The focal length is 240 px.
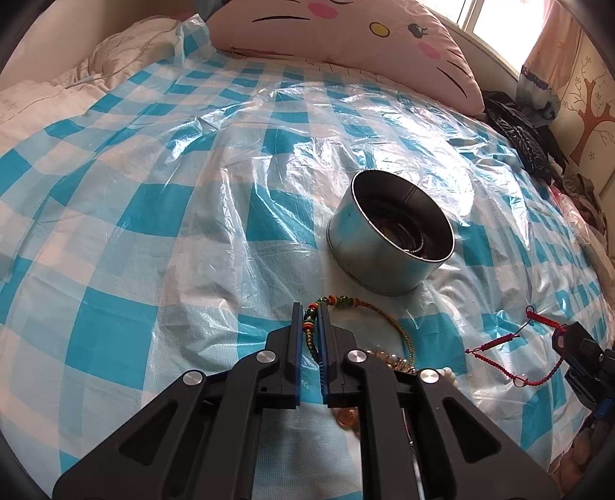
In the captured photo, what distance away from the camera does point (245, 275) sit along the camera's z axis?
14.7 cm

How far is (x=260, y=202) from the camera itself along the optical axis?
0.600ft

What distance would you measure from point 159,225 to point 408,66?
869 mm

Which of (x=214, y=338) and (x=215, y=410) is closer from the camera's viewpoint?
(x=215, y=410)

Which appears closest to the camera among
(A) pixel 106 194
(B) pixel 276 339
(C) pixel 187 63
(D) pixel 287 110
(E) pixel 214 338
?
(B) pixel 276 339

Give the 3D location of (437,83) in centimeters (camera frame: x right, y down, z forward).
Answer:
(47.1, -59.8, 59.0)

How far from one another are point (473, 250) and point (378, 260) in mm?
153

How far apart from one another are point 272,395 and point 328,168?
0.728 ft

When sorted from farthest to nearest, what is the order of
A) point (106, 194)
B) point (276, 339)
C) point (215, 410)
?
point (106, 194) → point (276, 339) → point (215, 410)

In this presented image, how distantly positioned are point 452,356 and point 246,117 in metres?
0.352

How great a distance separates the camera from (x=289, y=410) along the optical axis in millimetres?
96

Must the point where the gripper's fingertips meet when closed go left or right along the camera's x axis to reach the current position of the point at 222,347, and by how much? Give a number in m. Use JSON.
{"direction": "left", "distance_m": 0.043}

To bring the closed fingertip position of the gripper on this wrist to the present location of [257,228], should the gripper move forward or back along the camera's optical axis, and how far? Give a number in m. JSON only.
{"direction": "forward", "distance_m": 0.041}

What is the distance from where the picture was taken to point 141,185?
171mm

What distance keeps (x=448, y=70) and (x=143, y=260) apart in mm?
1004

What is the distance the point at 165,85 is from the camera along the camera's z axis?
0.306m

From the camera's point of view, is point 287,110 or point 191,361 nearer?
point 191,361

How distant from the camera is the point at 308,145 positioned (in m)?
0.252

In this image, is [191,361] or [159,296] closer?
[191,361]

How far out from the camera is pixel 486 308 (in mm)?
188

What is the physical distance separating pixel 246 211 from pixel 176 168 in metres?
0.096

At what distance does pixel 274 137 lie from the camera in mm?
248

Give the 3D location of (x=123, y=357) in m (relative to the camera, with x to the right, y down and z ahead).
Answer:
(-0.101, 0.059, 0.092)

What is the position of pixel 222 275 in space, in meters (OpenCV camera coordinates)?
(-0.052, 0.016, 0.141)

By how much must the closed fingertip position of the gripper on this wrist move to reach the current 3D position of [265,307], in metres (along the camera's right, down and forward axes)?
(-0.024, -0.001, 0.009)

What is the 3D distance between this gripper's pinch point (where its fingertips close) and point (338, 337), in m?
0.041

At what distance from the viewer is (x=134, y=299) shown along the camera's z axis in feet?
0.388
